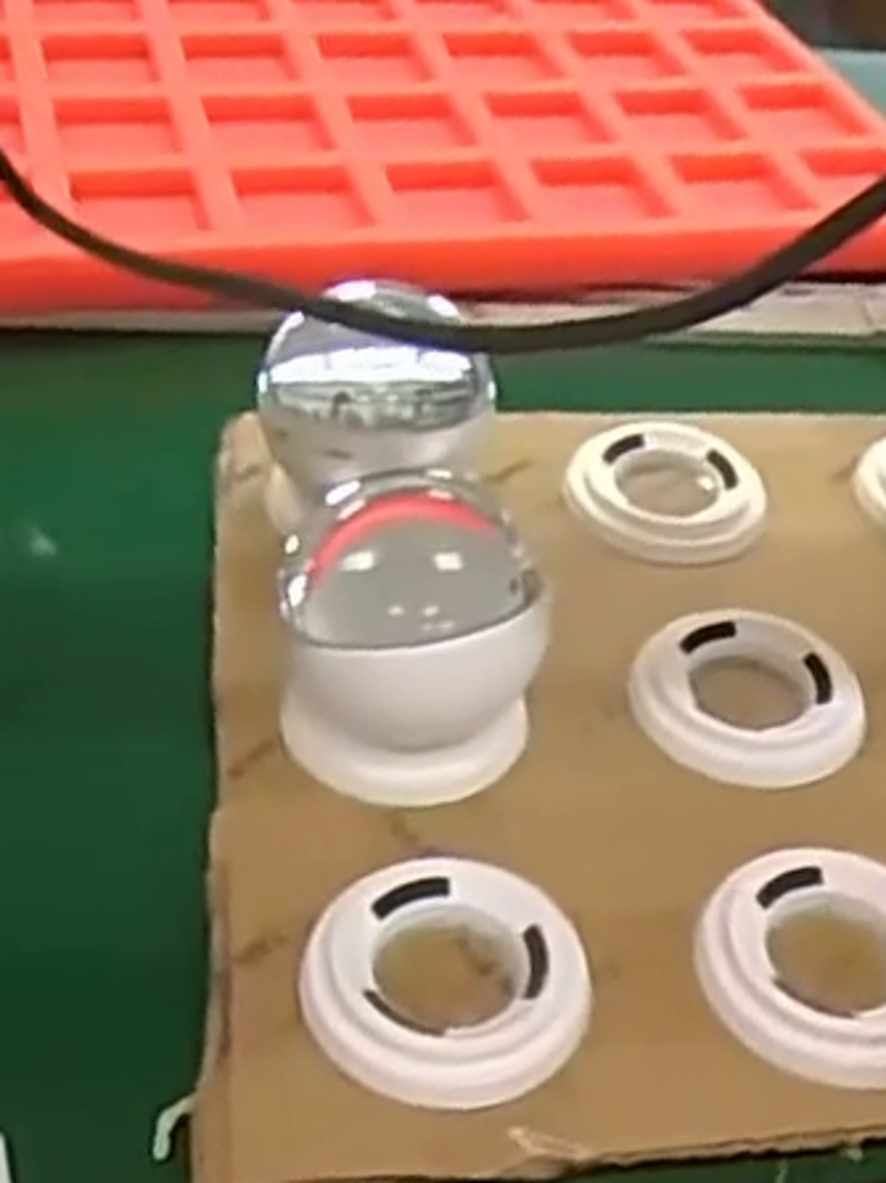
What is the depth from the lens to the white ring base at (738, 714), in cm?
51.4
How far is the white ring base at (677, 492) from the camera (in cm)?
59.7
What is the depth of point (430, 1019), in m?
0.415
